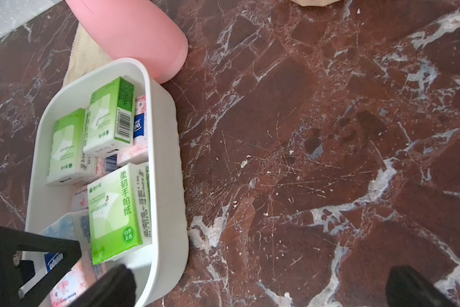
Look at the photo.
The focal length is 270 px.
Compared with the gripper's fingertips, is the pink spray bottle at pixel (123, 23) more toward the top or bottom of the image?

top

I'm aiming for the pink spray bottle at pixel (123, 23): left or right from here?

left

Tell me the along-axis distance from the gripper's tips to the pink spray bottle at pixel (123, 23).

around 23.7 cm

